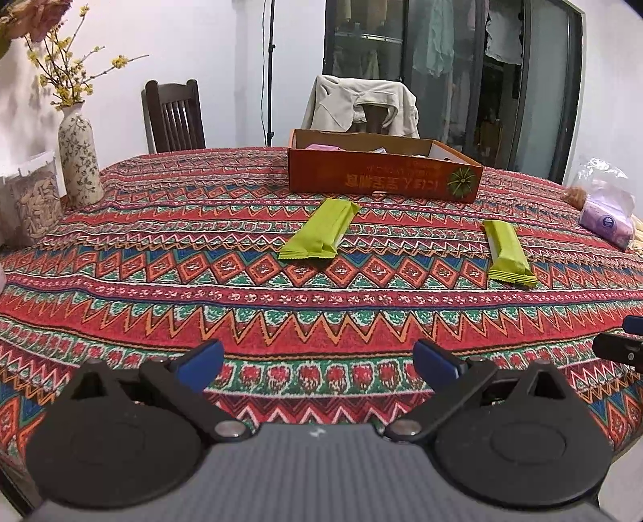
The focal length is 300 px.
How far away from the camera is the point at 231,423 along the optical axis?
2.42 inches

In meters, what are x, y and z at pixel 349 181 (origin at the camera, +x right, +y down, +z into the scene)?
(0.044, -0.128, 0.431)

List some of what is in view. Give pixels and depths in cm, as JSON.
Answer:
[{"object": "orange box", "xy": [382, 173], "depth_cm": 42.3}, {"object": "worktop", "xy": [322, 317], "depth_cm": 22.2}]

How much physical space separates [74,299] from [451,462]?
1.001 ft

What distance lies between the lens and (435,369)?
10.8cm

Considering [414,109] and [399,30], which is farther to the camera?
[399,30]

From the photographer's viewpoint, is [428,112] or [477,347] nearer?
[477,347]

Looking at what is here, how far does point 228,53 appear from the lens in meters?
1.394

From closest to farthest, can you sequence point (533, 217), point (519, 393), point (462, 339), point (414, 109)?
1. point (519, 393)
2. point (462, 339)
3. point (533, 217)
4. point (414, 109)

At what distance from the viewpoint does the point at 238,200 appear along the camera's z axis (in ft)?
1.342

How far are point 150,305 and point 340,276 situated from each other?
0.168m

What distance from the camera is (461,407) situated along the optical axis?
6.7 cm

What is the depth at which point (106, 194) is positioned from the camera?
1.418 ft

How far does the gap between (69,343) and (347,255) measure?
0.881ft

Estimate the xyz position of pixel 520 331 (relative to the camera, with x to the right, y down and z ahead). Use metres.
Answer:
(0.171, 0.054, 0.210)

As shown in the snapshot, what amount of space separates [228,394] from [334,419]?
63 mm

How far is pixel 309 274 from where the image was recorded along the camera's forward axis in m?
0.266

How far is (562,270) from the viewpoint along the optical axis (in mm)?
296
